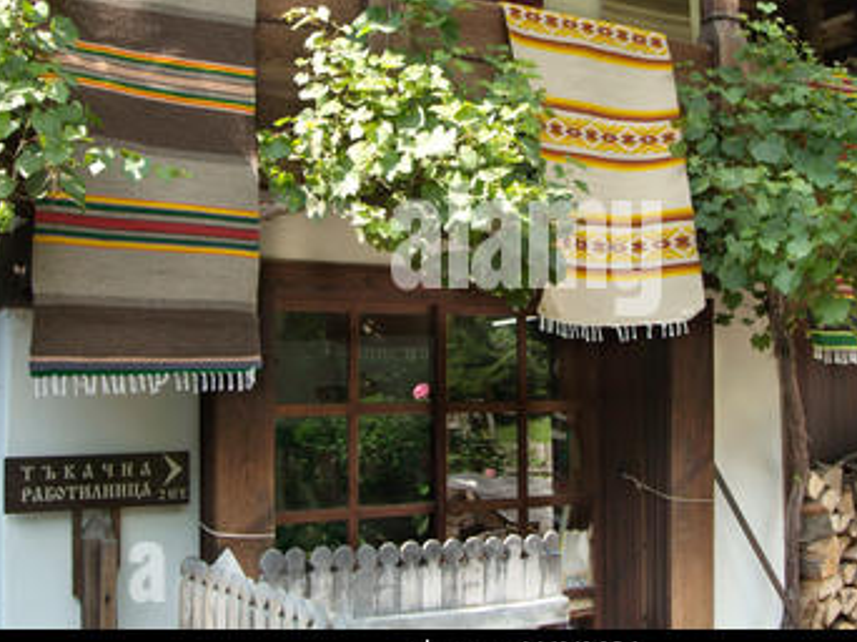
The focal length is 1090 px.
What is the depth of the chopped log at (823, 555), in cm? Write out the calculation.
Edges: (820, 540), (820, 579)
Physical size ≈ 19.4 cm
Size in pixels = 579 - 540 = 39 px
Distance = focal length * physical size / size in pixels = 1090 * 19.4 / 39 = 542.2 cm
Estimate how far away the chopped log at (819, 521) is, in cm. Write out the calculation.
Edges: (813, 503), (813, 543)
Physical size ≈ 20.2 cm
Size in pixels = 543 - 503 = 40 px
Distance = focal length * physical size / size in pixels = 1090 * 20.2 / 40 = 550.5 cm
